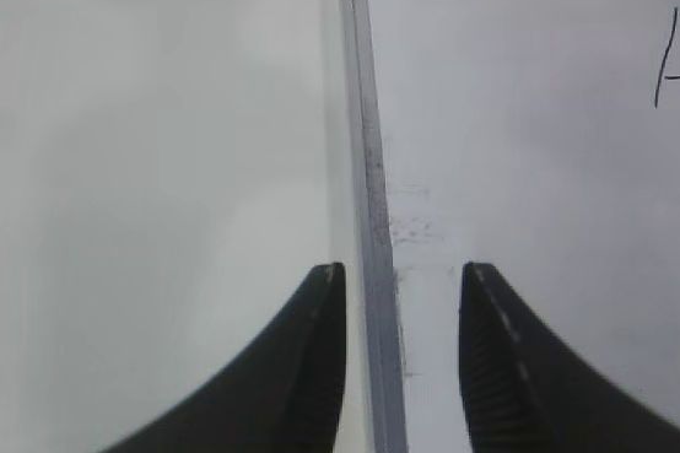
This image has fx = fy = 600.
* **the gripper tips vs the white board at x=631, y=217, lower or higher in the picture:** Lower.
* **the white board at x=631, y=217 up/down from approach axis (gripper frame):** Down by 95 mm.
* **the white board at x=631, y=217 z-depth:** 359 mm.
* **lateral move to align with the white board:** Right by 137 mm.
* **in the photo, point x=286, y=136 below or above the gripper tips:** Above.
